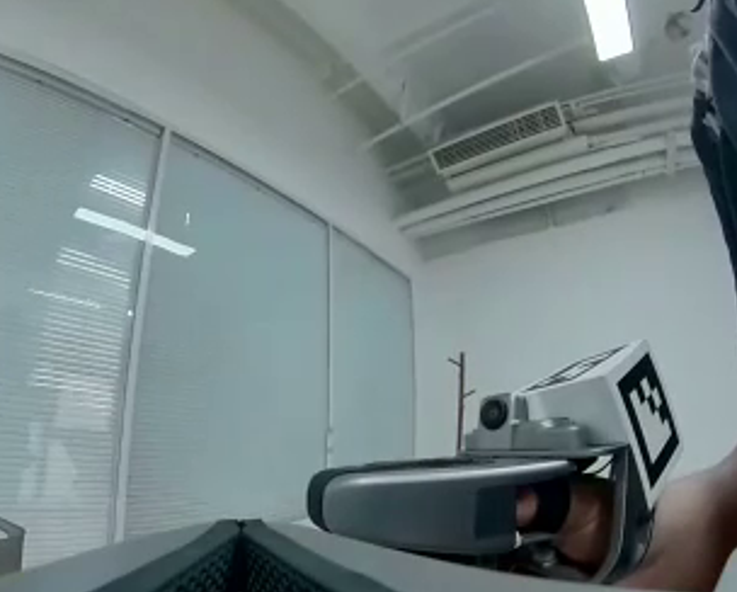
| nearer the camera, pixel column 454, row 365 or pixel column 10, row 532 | Pixel column 10, row 532 |
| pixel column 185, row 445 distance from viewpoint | 1.1 metres |
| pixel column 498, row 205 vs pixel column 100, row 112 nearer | Pixel column 100, row 112 |
